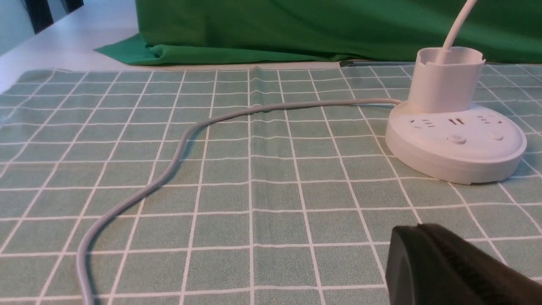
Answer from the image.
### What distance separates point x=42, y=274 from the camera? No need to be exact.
about 27 centimeters

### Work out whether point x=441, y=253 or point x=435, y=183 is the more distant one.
point x=435, y=183

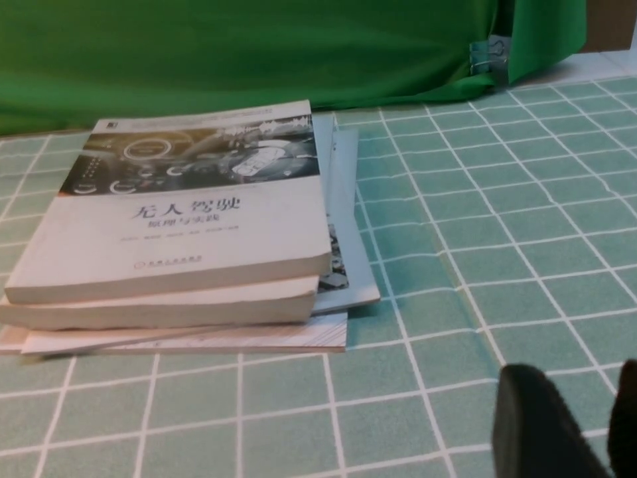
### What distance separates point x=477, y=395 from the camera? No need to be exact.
about 26 centimeters

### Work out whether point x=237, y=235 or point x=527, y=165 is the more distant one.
point x=527, y=165

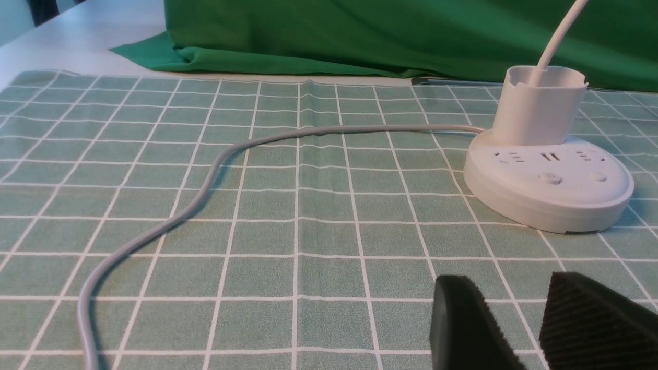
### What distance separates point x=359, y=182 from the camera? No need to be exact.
about 40 centimeters

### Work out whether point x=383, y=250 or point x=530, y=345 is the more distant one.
point x=383, y=250

